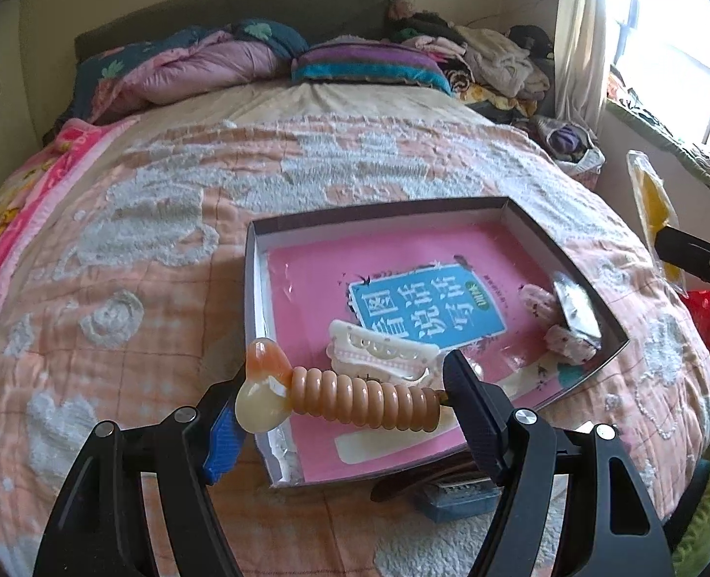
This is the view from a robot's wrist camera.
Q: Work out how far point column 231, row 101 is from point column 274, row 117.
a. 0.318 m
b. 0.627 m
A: a.
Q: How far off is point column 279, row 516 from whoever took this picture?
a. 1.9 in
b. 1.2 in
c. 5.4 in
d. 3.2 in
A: c.
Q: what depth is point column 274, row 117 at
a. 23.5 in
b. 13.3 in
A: a.
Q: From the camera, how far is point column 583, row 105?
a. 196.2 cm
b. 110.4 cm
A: b.
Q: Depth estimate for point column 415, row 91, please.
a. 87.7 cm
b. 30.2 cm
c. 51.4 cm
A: a.
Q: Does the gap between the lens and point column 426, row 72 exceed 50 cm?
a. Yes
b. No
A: a.
